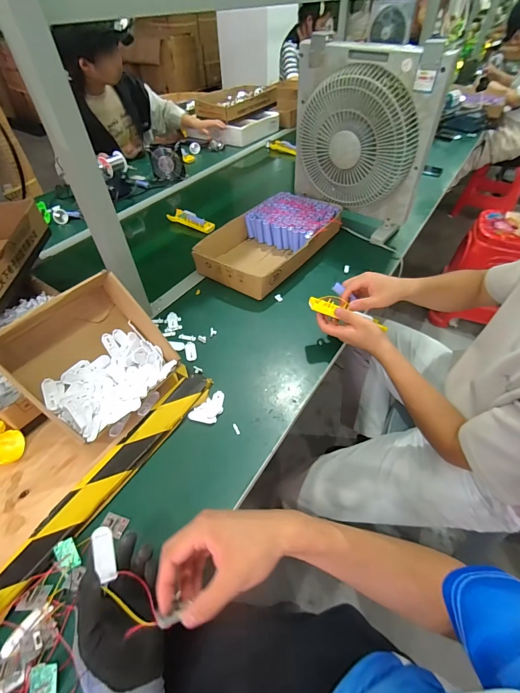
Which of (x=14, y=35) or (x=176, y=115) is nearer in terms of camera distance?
(x=14, y=35)

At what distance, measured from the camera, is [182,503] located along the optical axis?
1.580 feet

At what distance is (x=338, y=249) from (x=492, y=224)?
103.2 centimetres

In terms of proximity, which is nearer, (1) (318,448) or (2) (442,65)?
(2) (442,65)

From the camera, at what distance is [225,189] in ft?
5.33

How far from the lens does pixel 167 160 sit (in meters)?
1.27

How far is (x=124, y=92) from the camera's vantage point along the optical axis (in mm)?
1408

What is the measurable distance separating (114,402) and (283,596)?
2.771 feet

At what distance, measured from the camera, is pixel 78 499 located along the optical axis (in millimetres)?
474

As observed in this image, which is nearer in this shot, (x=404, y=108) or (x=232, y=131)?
(x=404, y=108)

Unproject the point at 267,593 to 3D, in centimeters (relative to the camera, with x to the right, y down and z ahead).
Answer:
(2.3, 71.7, 96.2)

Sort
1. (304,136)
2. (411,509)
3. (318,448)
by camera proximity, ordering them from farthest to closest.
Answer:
1. (318,448)
2. (304,136)
3. (411,509)

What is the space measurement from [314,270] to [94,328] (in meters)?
0.55

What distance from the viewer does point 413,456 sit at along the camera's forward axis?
674 millimetres

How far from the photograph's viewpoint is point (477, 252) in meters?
1.51

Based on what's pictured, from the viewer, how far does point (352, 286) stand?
65.8 centimetres

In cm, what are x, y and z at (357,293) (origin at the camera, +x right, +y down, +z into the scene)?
(20.4, -11.1, 69.5)

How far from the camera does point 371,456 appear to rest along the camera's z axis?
70.8 cm

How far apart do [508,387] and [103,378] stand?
2.121 ft

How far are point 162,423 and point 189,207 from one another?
1117 mm

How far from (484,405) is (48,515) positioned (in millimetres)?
702

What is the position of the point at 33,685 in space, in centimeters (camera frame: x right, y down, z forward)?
(-23.9, 35.7, 34.9)

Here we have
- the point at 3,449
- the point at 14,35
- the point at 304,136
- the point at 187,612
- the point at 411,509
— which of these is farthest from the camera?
the point at 304,136
